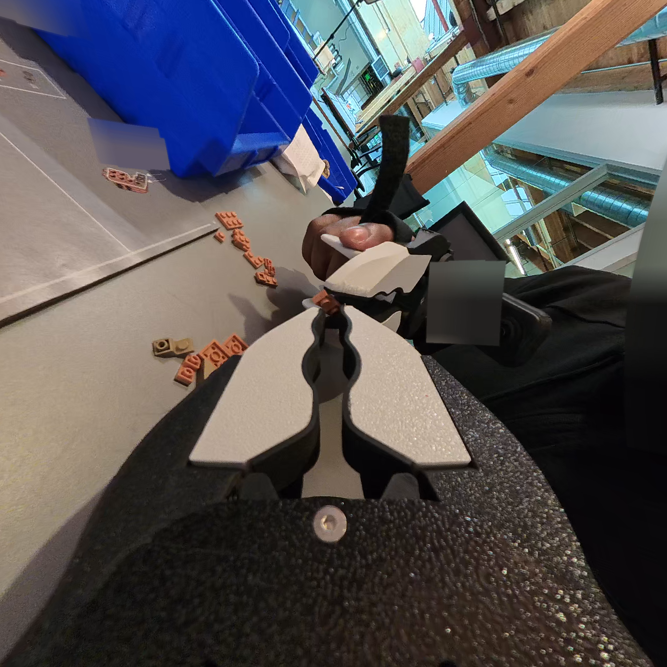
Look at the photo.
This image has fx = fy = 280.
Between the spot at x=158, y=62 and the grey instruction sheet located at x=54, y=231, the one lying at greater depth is the spot at x=158, y=62.
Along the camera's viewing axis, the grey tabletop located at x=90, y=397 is 11.1 centimetres out.
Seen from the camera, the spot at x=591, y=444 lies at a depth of 21.7 centimetres.
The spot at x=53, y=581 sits 8.3 centimetres from the camera.
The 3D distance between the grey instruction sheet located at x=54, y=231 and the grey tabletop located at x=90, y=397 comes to 8.0 centimetres.
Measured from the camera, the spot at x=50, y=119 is 15.6 centimetres away.
